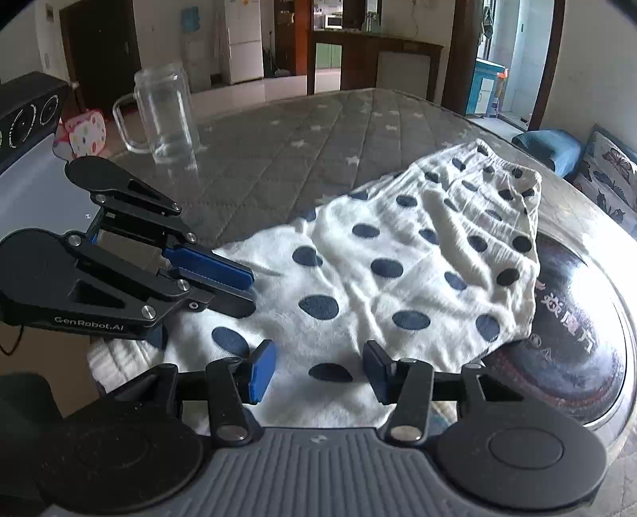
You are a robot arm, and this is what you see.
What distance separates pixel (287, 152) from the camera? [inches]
It's about 14.6 in away.
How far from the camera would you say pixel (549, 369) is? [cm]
Depth: 17.3 cm.
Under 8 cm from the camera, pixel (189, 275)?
no
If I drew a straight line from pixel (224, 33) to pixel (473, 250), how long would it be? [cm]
Best guess: 421.7 cm.
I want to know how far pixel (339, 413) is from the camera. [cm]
Somewhere near 13.6 cm.
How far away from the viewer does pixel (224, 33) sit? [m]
It's about 2.704 m away.
